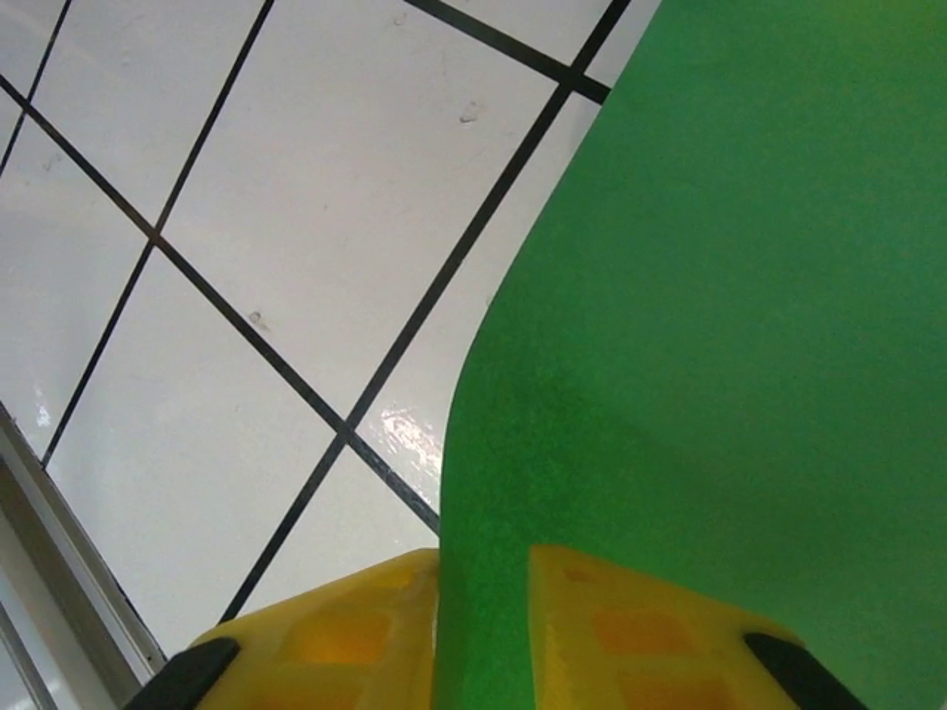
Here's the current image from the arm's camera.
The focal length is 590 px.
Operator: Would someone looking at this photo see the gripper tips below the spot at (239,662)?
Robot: no
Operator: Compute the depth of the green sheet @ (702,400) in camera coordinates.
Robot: 104mm
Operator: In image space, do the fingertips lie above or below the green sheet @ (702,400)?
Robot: below
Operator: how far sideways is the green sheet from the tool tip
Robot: right by 39mm
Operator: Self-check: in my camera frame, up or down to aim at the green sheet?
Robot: up
